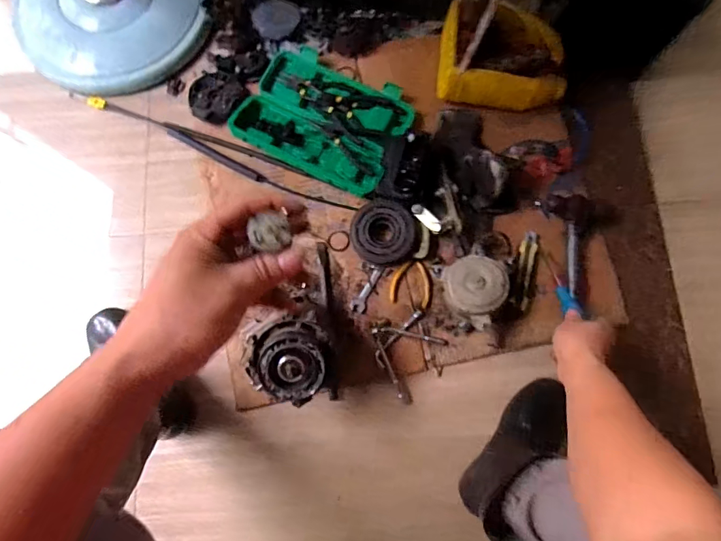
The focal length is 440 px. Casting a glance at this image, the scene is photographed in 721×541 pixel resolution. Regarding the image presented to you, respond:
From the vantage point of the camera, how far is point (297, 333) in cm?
61.0

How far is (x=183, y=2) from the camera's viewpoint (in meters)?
0.90

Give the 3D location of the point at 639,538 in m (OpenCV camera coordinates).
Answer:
(0.188, 0.181, 0.295)

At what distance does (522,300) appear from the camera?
76.2cm

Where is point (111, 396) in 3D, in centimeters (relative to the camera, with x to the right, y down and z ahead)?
(-13.5, 6.8, 23.7)

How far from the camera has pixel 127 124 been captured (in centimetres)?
85.7

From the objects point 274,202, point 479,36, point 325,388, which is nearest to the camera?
point 274,202

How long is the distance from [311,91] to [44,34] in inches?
22.79

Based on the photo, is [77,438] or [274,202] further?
[274,202]

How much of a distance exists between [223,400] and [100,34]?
0.79 m

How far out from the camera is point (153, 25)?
35.36 inches

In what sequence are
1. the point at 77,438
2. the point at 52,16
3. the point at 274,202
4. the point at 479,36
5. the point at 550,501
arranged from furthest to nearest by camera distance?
the point at 52,16 → the point at 479,36 → the point at 550,501 → the point at 274,202 → the point at 77,438

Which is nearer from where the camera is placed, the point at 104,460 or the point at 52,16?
the point at 104,460

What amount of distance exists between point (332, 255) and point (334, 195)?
0.12 m

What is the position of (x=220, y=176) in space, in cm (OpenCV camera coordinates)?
(-26.6, -17.8, 82.9)

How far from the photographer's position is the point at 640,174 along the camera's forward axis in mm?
857

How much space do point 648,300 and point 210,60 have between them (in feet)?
3.15

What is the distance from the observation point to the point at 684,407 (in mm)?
744

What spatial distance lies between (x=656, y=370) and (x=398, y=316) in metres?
0.46

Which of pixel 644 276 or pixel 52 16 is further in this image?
pixel 52 16

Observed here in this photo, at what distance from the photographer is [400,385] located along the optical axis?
742 millimetres

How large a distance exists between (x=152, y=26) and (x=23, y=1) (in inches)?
11.47

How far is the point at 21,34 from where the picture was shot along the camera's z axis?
0.92 m
